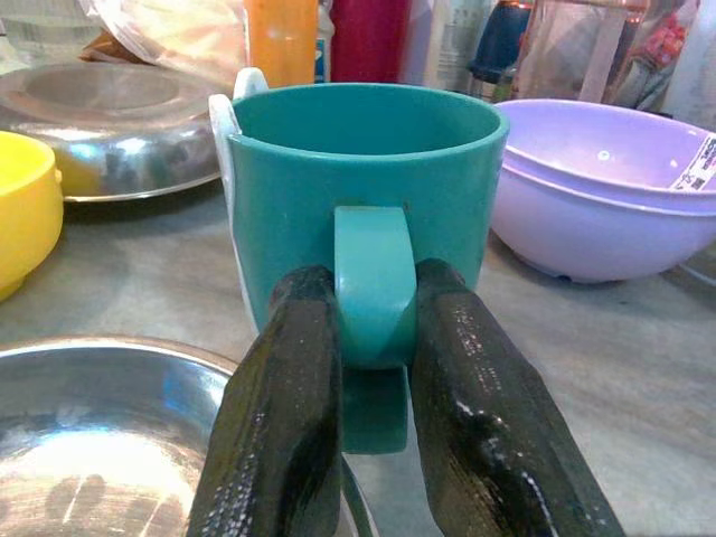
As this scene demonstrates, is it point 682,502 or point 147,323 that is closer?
point 682,502

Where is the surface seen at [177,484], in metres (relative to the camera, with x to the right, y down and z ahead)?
(-0.055, 0.067, 0.135)

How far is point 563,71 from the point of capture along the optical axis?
1.085ft

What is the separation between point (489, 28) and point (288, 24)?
9.61 inches

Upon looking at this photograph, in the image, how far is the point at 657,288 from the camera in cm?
25.8

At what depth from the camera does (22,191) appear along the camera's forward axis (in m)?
0.18

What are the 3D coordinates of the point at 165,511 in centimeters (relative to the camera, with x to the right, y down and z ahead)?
(-5.6, 7.1, 12.9)

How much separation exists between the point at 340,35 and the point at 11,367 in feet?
1.46

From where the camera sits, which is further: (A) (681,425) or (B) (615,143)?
(B) (615,143)

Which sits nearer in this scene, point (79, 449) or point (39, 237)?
point (79, 449)

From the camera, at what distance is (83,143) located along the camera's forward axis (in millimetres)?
241

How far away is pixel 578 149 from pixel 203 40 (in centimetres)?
27.9

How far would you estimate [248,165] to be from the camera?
10.0 centimetres

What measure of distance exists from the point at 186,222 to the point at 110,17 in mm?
188

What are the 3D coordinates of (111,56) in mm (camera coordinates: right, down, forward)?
(-211, -174, 384)

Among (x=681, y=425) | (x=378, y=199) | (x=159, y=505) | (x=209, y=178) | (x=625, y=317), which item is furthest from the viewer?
(x=209, y=178)

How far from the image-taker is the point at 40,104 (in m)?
0.27

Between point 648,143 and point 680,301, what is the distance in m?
0.10

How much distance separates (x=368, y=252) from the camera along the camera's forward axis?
0.09 m

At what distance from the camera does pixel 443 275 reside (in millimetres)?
86

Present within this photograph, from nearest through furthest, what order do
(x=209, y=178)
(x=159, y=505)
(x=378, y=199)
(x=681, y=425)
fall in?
(x=378, y=199), (x=159, y=505), (x=681, y=425), (x=209, y=178)

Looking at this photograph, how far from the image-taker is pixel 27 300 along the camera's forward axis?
0.20 m

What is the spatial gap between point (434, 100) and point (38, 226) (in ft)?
0.54
